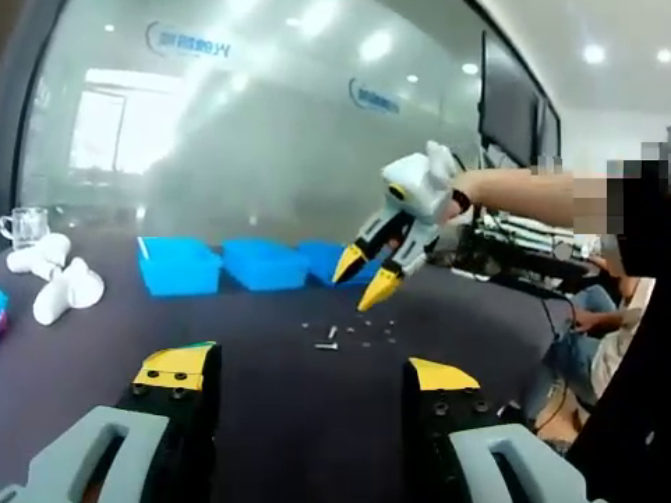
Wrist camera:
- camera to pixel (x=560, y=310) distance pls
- ~0.552 m.
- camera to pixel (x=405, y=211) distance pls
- ~0.361 m.
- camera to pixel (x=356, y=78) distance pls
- ~0.882 m.
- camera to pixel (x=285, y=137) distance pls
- ~0.791 m.
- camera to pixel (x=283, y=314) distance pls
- ~0.409 m.
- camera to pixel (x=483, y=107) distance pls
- ~0.731 m.
